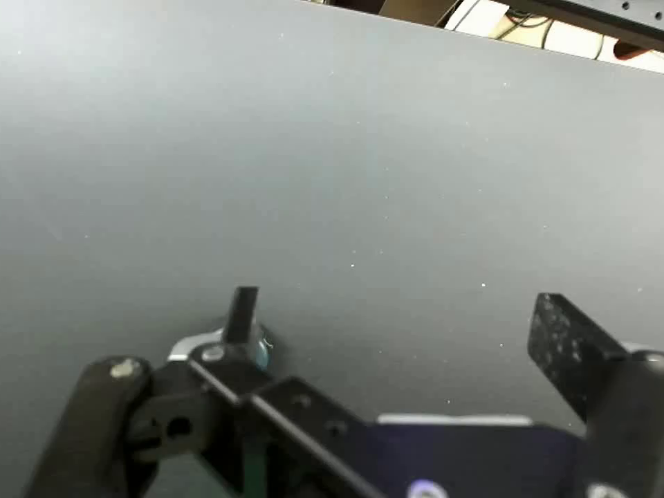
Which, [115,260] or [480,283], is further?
[480,283]

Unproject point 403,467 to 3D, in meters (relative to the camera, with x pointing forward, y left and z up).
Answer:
(0.075, -0.010, -0.032)

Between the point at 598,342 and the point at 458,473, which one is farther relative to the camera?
the point at 598,342

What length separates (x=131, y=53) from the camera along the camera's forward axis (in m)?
0.423

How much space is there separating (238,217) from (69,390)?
226 millimetres

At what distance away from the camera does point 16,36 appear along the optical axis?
414mm

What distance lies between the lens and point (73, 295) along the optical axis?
1.459 ft

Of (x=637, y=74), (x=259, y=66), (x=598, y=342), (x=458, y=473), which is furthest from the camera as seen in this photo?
(x=637, y=74)

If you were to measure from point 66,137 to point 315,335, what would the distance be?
27.9cm

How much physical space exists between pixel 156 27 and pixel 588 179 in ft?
1.308

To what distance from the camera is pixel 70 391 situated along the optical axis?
1.498ft

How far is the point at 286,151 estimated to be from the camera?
44.3 cm

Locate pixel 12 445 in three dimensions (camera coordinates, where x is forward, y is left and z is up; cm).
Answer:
(46.0, 30.0, -18.5)

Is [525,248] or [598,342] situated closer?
[598,342]

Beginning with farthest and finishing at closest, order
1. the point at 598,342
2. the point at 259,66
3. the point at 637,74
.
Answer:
the point at 637,74 → the point at 259,66 → the point at 598,342

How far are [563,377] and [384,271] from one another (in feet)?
1.042

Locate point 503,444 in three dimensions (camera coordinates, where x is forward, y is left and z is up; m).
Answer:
(0.093, -0.031, -0.035)

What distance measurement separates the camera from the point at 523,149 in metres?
0.459

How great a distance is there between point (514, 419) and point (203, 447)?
443mm

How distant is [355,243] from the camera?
458mm

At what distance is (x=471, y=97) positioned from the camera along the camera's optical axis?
17.69 inches

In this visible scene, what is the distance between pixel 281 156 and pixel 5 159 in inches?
9.43

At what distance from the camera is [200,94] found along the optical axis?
1.414 ft
